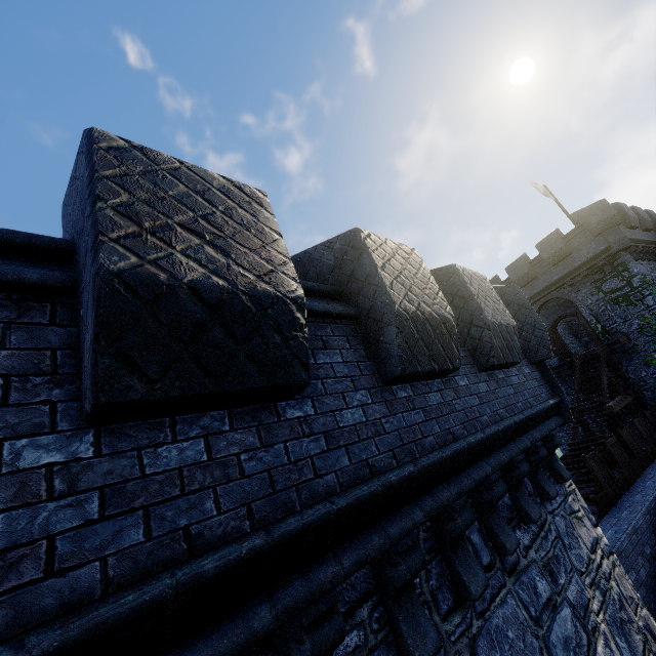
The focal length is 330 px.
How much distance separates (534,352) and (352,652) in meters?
6.68

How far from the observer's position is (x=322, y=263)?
422 cm

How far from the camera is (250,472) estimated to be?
6.93 feet

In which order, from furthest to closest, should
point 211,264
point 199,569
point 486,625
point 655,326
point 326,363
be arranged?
point 655,326 > point 486,625 > point 326,363 > point 211,264 > point 199,569

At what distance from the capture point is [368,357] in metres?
3.55

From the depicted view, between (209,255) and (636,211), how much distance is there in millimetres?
29730

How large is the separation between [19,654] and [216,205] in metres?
2.46

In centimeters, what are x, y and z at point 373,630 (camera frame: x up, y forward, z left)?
(-238, 257, -36)

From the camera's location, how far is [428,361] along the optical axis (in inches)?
145

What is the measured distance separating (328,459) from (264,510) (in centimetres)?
65

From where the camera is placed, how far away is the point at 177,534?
1.71m

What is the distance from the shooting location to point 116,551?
1530 millimetres

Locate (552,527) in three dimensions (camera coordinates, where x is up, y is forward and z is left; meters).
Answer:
(-3.11, 5.12, -3.51)

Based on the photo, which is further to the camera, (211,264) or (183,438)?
(211,264)

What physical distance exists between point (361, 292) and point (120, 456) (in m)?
2.70

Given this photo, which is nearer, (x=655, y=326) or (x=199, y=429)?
(x=199, y=429)

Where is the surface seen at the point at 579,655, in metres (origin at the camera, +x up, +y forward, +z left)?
(-3.95, 3.96, -3.03)

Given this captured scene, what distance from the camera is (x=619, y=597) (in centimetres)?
530

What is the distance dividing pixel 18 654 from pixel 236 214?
249 centimetres

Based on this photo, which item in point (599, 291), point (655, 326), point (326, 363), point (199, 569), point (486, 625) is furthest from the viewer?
point (599, 291)

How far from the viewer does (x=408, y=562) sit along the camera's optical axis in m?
2.67

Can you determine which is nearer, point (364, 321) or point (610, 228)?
point (364, 321)

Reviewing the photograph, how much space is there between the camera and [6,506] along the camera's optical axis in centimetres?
139
